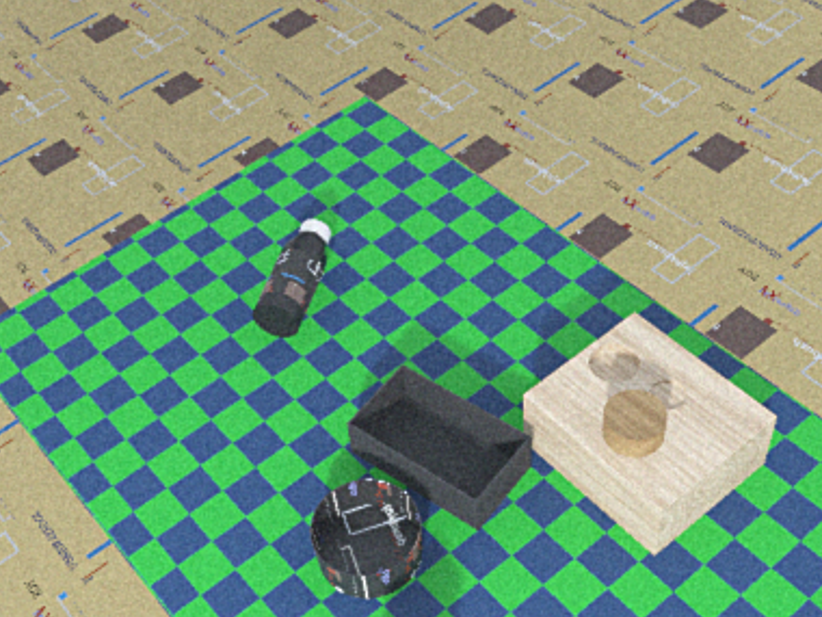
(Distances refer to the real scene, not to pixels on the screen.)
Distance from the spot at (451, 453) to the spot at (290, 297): 208mm
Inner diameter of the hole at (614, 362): 41mm
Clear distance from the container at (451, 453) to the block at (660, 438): 13mm
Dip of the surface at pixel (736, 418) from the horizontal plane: 0°
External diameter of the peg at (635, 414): 47mm
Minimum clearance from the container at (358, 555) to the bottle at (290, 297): 188mm
